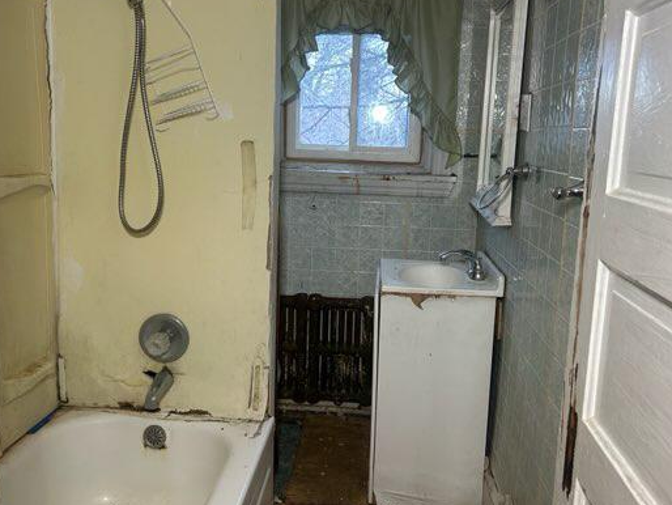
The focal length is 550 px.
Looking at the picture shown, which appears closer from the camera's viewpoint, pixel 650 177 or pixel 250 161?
pixel 650 177

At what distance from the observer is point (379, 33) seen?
2.51m

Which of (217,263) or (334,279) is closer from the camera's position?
(217,263)

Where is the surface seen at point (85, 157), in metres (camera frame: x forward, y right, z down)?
(1.76, -0.79, -0.30)

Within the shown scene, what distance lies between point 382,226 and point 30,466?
1.72 m

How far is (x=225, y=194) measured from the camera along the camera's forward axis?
69.0 inches

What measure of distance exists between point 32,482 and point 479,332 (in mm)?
1519

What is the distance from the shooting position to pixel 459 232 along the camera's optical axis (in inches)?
106

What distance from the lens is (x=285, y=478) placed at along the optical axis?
7.70 feet

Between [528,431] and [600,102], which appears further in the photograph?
[528,431]

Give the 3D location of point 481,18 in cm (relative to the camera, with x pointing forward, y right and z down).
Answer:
(247, 67, -107)

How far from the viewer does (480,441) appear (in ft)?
6.97

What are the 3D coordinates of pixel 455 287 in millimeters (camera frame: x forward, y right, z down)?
(2086, 455, 131)

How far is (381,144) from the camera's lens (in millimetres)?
2757

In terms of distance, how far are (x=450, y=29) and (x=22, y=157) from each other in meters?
1.81

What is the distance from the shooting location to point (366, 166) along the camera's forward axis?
8.99ft

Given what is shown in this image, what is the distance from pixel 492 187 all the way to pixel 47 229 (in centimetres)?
156

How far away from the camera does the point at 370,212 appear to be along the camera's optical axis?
8.89 feet

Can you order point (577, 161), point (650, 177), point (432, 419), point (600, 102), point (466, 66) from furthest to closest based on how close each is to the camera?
1. point (466, 66)
2. point (432, 419)
3. point (577, 161)
4. point (600, 102)
5. point (650, 177)

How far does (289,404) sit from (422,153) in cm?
146

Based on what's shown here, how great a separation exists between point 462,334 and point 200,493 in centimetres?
104

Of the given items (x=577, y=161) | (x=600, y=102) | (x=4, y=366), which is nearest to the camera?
(x=600, y=102)

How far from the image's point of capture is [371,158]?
109 inches
